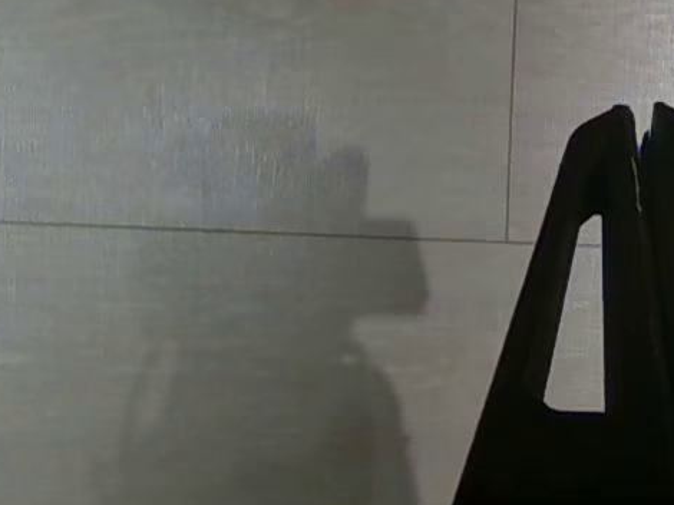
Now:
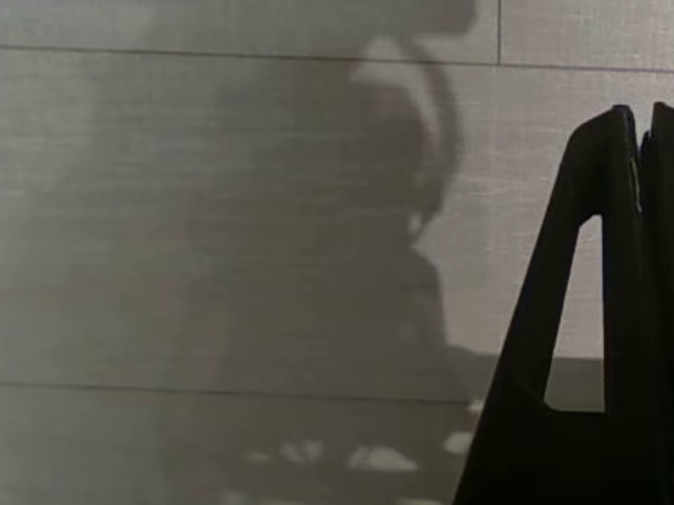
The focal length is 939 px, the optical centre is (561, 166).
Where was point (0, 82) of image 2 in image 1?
[103, 255]
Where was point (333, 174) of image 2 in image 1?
[366, 333]
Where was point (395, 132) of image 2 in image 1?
[420, 297]
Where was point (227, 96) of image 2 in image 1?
[286, 267]
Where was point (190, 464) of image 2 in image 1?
out of view
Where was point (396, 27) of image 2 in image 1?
[426, 211]
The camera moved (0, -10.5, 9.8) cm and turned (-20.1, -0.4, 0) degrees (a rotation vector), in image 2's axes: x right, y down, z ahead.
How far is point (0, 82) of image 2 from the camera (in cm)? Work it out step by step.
In image 1: (103, 255)
Lens distortion: small
Without the rotation = (103, 255) rotated by (20.1, 0.4, 0) degrees = (98, -80)
Shift in y = -80 - 82 = -162 px
Pixels from centre = -80 - 166 = -246 px
Depth = (focal length * move down - pixels from centre * move ahead) / shift = (939 * (-10.5) - (-246) * 9.8) / (-162) = (-9859.5 - (-2410.8)) / (-162) = -7448.7 / (-162) = 46.0 cm
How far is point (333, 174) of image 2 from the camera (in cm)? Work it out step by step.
In image 1: (366, 333)
Lens distortion: small
Without the rotation = (366, 333) rotated by (20.1, 0.4, 0) degrees = (373, 0)
Shift in y = 0 - 174 = -174 px
Pixels from centre = 0 - 166 = -166 px
Depth = (focal length * move down - pixels from centre * move ahead) / shift = (939 * (-10.5) - (-166) * 9.8) / (-174) = (-9859.5 - (-1626.8)) / (-174) = -8232.7 / (-174) = 47.3 cm
